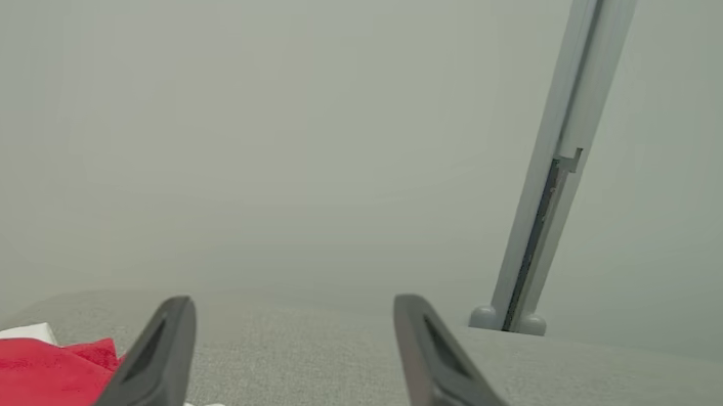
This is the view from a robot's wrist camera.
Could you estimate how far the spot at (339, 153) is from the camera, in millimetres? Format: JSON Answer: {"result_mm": 766}
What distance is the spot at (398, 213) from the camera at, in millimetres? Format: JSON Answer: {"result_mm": 789}
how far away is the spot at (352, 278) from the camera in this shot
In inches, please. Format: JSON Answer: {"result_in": 32.4}
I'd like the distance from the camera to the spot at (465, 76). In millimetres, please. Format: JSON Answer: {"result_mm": 734}
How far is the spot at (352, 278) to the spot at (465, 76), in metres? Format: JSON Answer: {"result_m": 0.346}
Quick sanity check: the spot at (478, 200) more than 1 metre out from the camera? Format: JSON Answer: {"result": false}
